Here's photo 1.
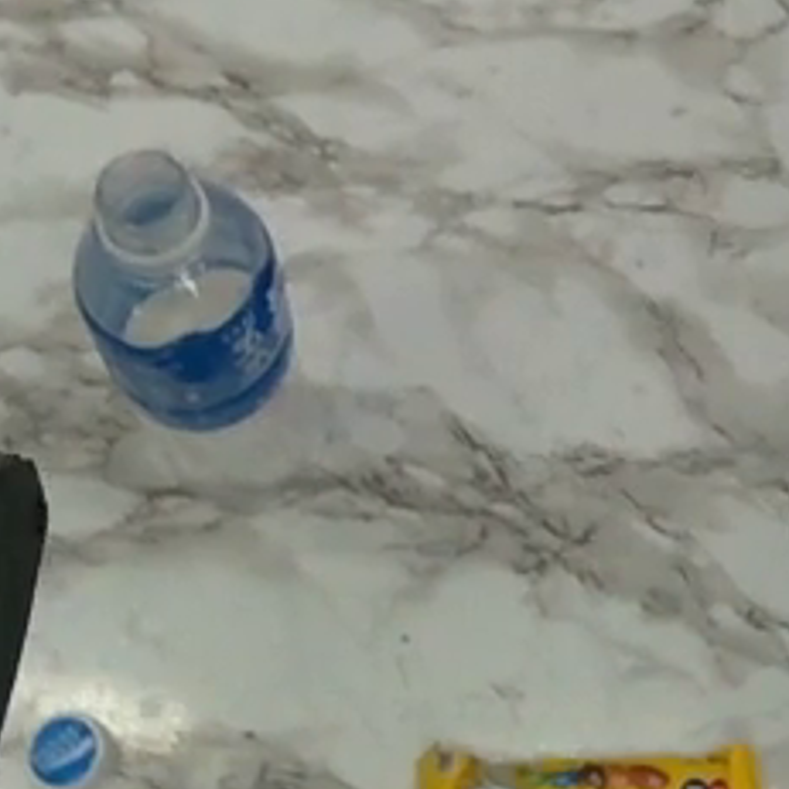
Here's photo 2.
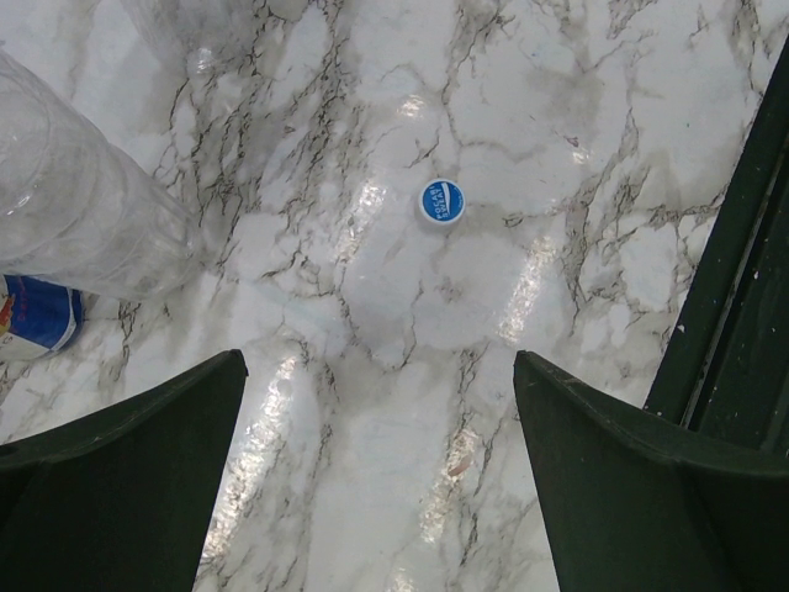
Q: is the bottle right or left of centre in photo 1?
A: left
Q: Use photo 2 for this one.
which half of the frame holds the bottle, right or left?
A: left
